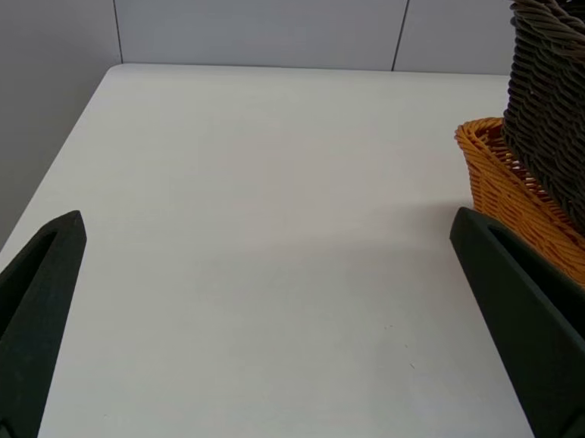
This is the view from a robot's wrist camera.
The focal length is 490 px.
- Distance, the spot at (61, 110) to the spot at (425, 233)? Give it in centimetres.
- 60 centimetres
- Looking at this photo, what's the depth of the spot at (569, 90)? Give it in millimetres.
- 353 millimetres
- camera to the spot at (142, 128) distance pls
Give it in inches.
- 22 inches
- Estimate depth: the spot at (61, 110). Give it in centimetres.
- 76 centimetres
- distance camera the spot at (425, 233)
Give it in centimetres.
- 47 centimetres
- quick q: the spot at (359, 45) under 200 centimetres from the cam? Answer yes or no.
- yes
